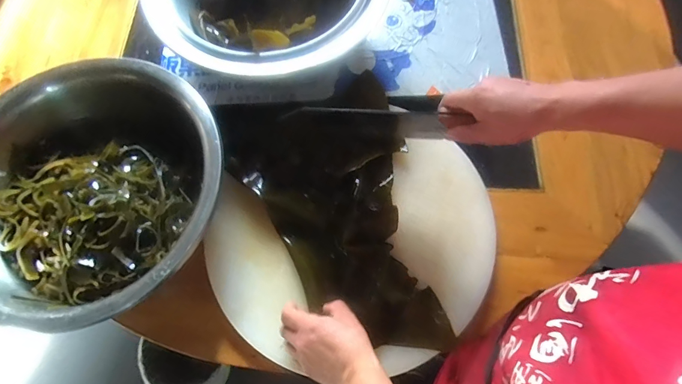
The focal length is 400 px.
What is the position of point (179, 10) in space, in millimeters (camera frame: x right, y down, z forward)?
(-271, -305, 665)

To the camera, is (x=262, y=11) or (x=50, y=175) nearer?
(x=50, y=175)

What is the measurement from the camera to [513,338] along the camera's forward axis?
1.392 ft

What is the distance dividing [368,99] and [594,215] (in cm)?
42.7

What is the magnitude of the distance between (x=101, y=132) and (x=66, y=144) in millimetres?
58

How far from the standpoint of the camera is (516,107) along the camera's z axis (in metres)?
0.441

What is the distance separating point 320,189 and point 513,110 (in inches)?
12.65

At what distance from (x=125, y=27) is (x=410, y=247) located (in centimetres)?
72.7

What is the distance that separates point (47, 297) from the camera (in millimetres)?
557

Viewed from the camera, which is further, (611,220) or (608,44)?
(608,44)

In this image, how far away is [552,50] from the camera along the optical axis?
0.785 m

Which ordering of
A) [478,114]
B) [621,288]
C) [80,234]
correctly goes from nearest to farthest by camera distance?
1. [621,288]
2. [478,114]
3. [80,234]

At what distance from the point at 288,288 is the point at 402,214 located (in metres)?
0.217

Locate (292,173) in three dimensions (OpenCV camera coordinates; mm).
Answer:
(-81, -31, 655)

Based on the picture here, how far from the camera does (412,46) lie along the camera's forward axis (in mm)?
772

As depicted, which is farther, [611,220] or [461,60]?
[461,60]

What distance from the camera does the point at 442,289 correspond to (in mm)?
609

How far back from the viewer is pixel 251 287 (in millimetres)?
614

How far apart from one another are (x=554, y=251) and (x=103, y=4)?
3.507 ft

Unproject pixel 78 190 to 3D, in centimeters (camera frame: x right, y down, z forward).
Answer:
(-39.2, -0.2, 59.3)

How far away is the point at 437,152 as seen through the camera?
2.187 ft

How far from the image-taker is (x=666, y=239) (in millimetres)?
1419

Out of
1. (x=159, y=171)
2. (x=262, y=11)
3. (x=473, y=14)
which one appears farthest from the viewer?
(x=473, y=14)
